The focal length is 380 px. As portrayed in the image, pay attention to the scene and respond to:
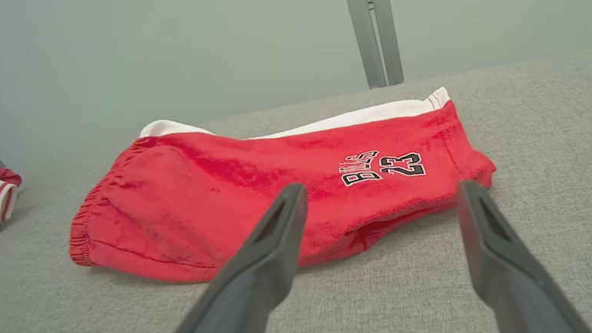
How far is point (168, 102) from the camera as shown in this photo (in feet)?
2.896

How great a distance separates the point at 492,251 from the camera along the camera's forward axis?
75mm

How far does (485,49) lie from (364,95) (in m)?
0.391

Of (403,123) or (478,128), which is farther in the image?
(403,123)

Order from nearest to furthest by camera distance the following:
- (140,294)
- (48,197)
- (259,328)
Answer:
(259,328)
(140,294)
(48,197)

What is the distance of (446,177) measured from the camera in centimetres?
23.9

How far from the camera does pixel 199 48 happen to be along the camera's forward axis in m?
0.796

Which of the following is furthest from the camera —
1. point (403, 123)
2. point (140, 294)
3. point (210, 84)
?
point (210, 84)

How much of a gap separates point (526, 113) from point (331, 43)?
0.500m

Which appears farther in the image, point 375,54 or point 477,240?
point 375,54

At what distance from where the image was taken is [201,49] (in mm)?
797

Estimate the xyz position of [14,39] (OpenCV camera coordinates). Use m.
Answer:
(-0.571, -0.262, 0.865)

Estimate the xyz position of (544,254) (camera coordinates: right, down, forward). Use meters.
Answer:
(0.136, 0.049, 0.186)

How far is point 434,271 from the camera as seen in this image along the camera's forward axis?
0.669ft

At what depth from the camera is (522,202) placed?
0.218m

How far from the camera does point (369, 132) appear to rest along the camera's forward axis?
0.322 meters

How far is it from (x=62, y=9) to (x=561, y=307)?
957mm

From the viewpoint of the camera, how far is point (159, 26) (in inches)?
31.00

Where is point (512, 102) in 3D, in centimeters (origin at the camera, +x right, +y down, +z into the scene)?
(19.7, -5.9, 31.5)

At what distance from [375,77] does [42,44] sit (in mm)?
689

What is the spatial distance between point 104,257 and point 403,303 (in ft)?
0.675

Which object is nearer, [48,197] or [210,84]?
[48,197]

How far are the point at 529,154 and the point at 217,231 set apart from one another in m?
0.224
